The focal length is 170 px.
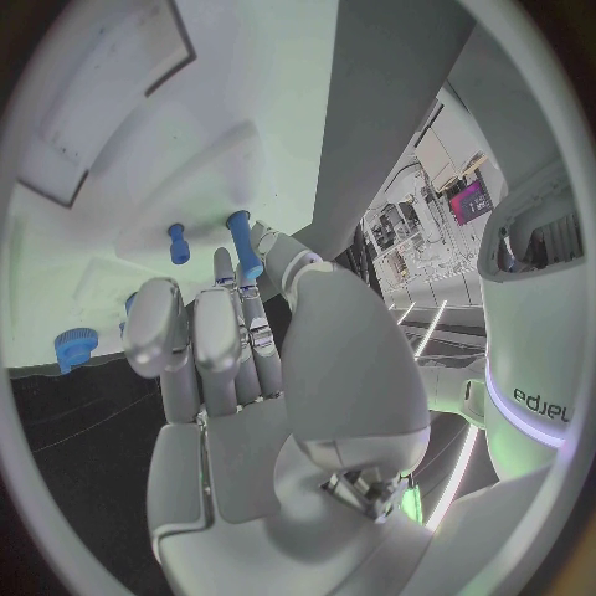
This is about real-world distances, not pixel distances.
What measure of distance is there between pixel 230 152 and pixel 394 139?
18.3cm

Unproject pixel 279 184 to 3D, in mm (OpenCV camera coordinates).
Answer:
(-10, -74, 124)

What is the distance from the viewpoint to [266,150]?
3.50 inches

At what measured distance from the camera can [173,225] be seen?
90 mm

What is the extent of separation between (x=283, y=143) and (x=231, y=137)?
0.120 ft

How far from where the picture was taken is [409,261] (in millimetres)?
2822

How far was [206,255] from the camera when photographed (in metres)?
0.145

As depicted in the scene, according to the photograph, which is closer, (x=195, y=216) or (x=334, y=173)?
(x=195, y=216)

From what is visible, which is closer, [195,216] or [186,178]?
[186,178]

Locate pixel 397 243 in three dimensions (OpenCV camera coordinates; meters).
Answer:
(2.007, -0.811, 2.734)

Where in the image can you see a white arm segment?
(541, 400)

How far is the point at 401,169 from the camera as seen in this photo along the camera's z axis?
58.26 inches

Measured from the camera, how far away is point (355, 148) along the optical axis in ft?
0.421

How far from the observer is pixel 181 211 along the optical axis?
0.087 m

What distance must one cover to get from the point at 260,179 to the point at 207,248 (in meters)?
0.069

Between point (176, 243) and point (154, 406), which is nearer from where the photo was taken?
point (176, 243)

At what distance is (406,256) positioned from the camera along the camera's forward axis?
9.189 feet

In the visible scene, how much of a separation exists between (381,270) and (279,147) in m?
3.813
